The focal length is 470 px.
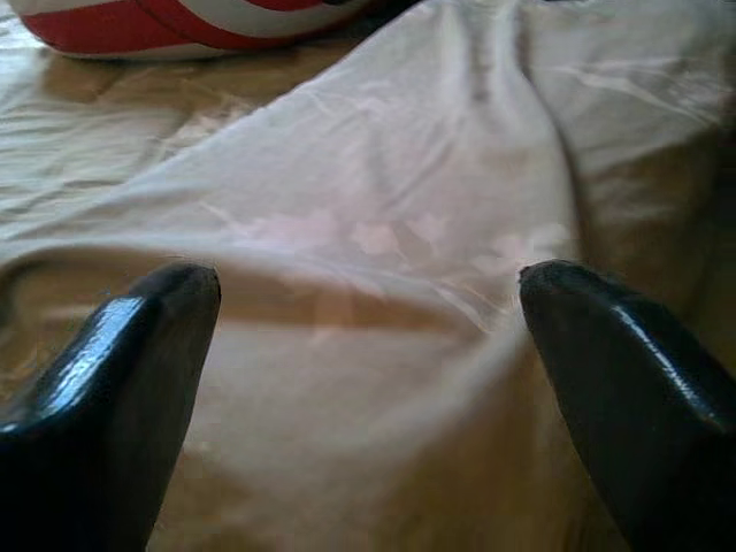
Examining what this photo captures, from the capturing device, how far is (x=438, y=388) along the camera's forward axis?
0.153m

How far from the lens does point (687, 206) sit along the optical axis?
24.6 centimetres

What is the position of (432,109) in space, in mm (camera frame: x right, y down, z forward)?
(45, -111, 311)

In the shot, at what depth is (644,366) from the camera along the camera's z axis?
6.5 cm

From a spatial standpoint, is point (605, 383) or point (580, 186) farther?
point (580, 186)

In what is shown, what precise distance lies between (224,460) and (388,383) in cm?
6.4

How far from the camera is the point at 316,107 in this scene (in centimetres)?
35.1

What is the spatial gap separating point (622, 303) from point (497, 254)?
0.119 metres

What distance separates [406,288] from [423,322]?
0.062 feet

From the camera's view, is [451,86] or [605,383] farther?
[451,86]

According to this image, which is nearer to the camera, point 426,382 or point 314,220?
point 426,382

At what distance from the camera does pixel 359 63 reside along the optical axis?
1.328 ft

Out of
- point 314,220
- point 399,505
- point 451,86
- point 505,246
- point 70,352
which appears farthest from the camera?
point 451,86

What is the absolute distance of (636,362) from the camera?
6.6cm

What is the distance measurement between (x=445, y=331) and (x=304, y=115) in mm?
238

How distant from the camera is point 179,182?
0.291 m

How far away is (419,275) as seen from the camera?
19.1 cm

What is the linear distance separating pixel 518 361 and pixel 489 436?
0.026 meters

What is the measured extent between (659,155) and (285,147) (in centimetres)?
22.4

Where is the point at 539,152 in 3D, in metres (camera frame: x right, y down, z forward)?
(0.092, -0.064, 0.242)

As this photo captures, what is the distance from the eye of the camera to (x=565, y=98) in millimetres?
291

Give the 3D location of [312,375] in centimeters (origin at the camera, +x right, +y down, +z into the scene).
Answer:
(-2.0, 3.8, 17.0)

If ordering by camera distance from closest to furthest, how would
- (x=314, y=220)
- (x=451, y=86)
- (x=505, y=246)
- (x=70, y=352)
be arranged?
1. (x=70, y=352)
2. (x=505, y=246)
3. (x=314, y=220)
4. (x=451, y=86)
